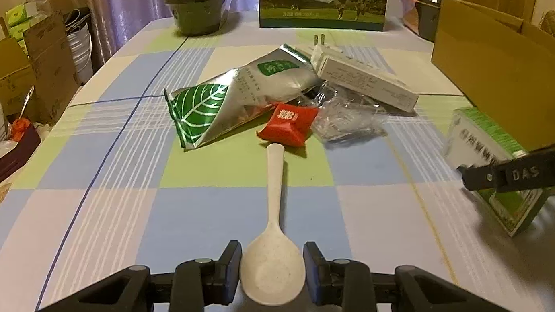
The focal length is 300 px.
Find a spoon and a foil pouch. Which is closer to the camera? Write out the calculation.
Spoon: pixel (271, 267), depth ≈ 14.2 cm
Foil pouch: pixel (206, 111), depth ≈ 28.4 cm
Compare the depths: 14.2 < 28.4
Closer to the camera: spoon
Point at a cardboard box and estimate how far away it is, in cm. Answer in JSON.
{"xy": [521, 98], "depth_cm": 24.7}
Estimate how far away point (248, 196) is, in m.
0.231
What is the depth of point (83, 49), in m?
1.161
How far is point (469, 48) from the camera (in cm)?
33.7
